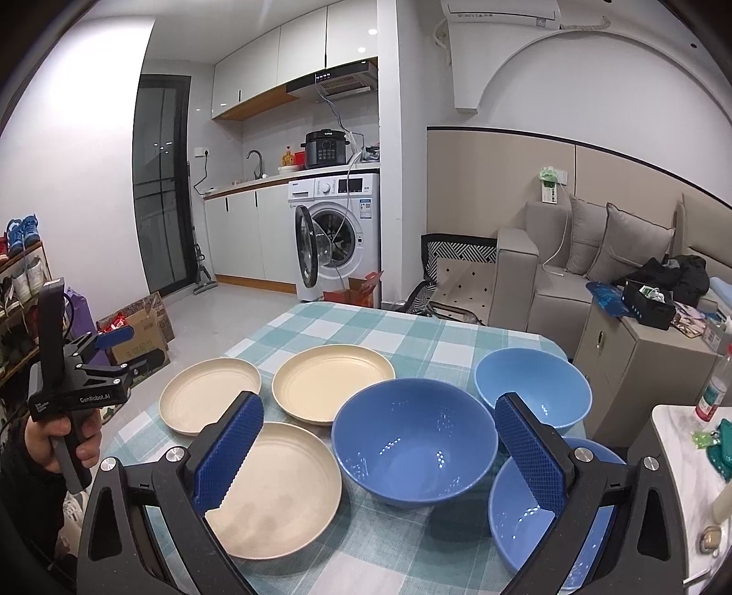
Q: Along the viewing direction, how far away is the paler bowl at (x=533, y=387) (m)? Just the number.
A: 0.37
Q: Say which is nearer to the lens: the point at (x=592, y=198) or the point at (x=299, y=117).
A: point at (x=592, y=198)
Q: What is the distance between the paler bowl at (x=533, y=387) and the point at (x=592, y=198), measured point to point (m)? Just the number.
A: 1.76
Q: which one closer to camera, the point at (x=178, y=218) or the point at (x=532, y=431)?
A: point at (x=532, y=431)
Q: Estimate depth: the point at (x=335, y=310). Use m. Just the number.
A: 0.73
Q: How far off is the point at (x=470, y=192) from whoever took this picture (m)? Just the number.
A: 1.71
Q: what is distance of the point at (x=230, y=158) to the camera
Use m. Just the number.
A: 2.23
